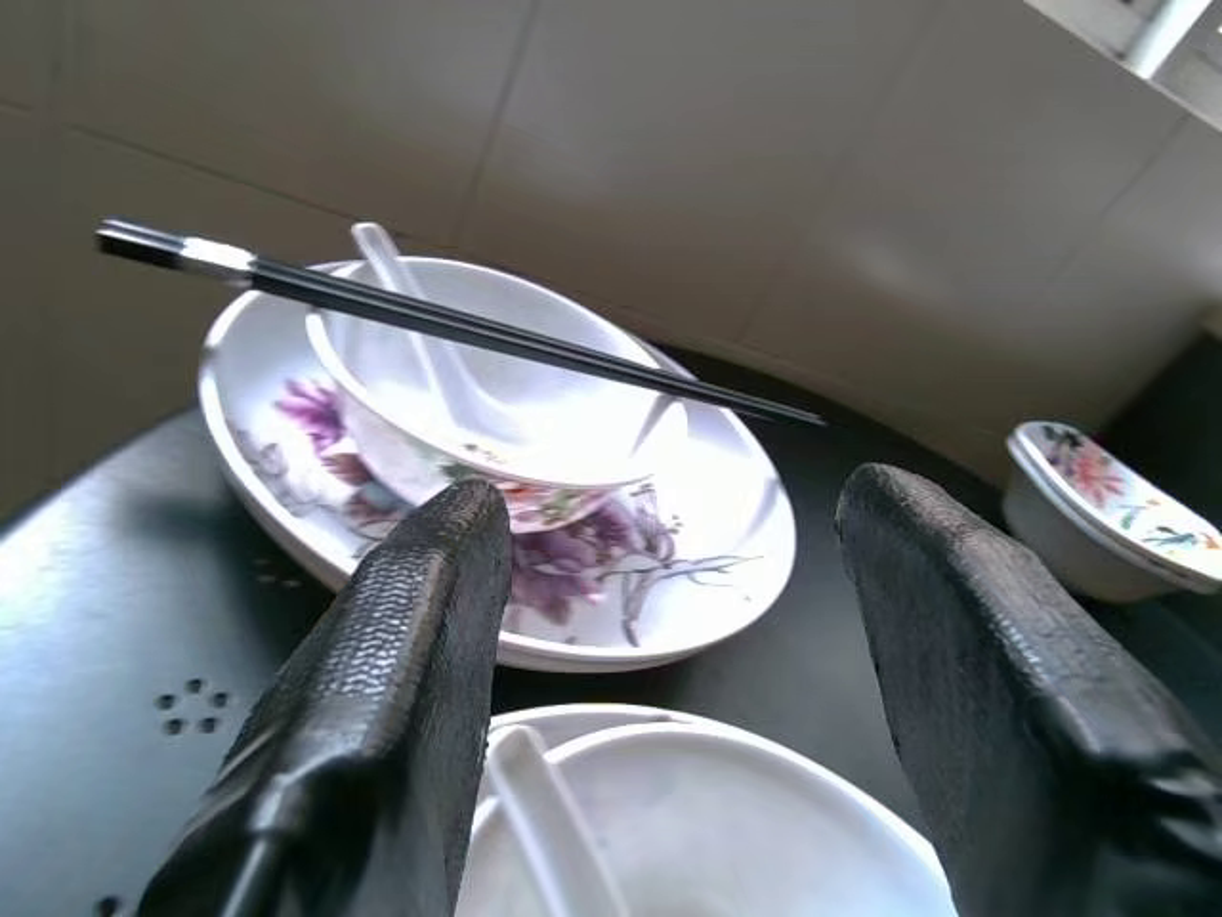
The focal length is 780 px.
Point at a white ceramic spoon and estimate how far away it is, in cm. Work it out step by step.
Location: (569, 874)
Edges: (519, 843), (579, 814)
Span in the image = √((579 − 519)² + (843 − 814)²) = 67 px
Real span ≈ 1.3 cm
Depth = focal length × real span ÷ span in the image = 780 × 1.3 ÷ 67 = 15.1 cm
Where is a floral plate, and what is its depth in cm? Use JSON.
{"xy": [631, 587], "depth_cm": 27.6}
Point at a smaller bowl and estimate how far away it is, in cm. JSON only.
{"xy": [600, 438], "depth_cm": 30.4}
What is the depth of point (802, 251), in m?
0.48
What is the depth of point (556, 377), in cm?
31.4
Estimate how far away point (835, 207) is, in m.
0.47
